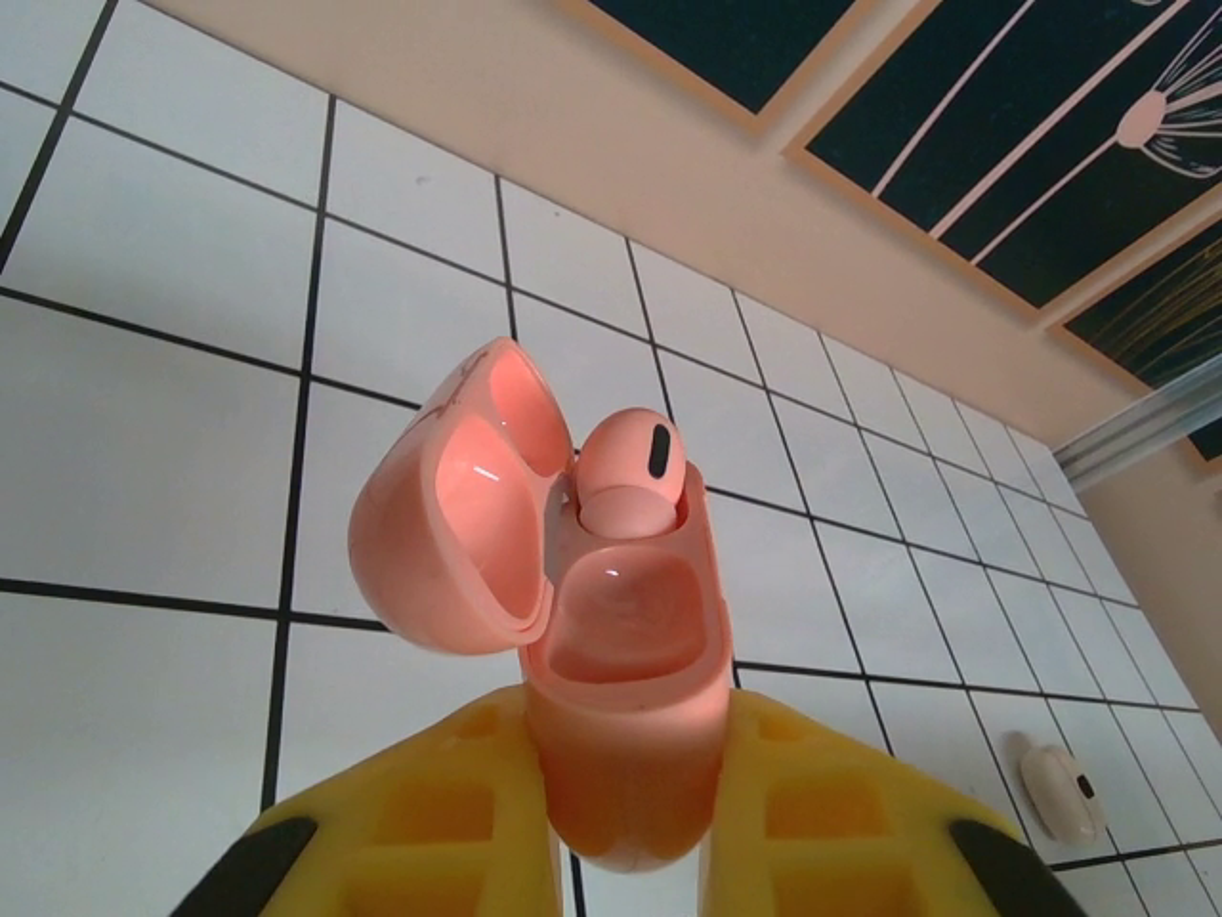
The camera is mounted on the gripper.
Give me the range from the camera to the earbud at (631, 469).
Approximately 10 cm.
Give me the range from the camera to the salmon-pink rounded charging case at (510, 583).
Approximately 8 cm.
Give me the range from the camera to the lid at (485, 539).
Approximately 8 cm.
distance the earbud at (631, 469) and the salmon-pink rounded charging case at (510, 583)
Approximately 3 cm.
